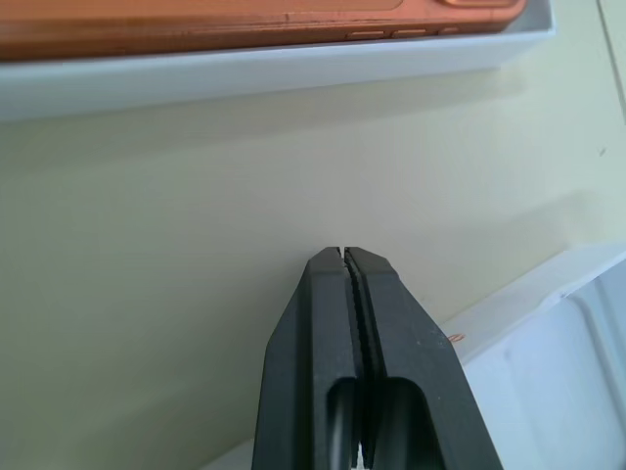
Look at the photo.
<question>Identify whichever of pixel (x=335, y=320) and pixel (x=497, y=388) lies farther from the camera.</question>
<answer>Pixel (x=497, y=388).</answer>
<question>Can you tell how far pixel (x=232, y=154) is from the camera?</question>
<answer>96 mm.</answer>
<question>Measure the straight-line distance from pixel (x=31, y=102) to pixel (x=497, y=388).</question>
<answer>137 mm.</answer>
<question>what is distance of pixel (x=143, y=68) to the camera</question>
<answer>71 mm.</answer>
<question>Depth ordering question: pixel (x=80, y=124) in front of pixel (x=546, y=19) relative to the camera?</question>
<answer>Yes.</answer>
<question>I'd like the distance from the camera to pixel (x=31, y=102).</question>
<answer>72 mm.</answer>
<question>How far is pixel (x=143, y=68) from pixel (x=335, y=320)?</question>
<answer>58 mm.</answer>
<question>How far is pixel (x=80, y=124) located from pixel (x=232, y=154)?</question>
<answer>33 mm.</answer>
